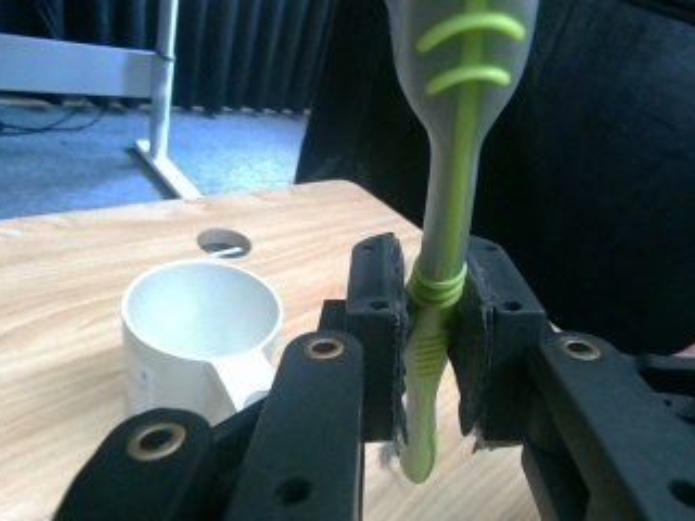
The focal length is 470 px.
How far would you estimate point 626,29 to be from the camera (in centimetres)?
100.9

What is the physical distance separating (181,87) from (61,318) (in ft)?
7.36

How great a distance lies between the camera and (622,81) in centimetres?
103.2

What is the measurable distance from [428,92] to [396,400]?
0.170 ft

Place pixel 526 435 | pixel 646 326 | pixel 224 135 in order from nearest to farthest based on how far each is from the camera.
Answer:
pixel 526 435
pixel 646 326
pixel 224 135

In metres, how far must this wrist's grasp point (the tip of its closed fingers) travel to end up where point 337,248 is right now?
0.40

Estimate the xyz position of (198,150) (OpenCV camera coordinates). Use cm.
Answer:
(-62.0, -46.0, 202.6)

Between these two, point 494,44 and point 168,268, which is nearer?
point 494,44

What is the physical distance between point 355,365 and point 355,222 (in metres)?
0.51

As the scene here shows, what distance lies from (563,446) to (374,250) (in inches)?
2.13

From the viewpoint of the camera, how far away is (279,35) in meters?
2.46

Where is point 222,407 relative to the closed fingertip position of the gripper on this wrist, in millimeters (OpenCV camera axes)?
(-76, 62, 115)

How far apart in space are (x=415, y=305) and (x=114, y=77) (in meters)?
1.82

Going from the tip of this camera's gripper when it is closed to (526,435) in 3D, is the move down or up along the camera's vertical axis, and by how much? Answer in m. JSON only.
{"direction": "down", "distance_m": 0.023}

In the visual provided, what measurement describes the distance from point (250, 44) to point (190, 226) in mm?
2220

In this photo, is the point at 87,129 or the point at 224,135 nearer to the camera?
the point at 87,129

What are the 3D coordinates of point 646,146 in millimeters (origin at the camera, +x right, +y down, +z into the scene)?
(677, -259, 1018)

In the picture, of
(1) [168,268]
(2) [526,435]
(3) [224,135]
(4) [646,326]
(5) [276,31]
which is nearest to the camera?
(2) [526,435]

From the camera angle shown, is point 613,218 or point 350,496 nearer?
point 350,496

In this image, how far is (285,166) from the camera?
2168 millimetres

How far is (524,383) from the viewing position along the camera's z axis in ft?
0.26

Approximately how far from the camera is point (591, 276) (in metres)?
1.14

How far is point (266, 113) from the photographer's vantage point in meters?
2.67

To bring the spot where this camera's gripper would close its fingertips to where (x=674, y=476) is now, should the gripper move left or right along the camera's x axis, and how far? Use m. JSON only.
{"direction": "right", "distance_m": 0.017}

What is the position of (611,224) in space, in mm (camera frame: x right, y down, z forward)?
(637, -86, 1092)

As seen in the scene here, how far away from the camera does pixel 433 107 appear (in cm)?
7.0

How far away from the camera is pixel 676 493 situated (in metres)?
0.05
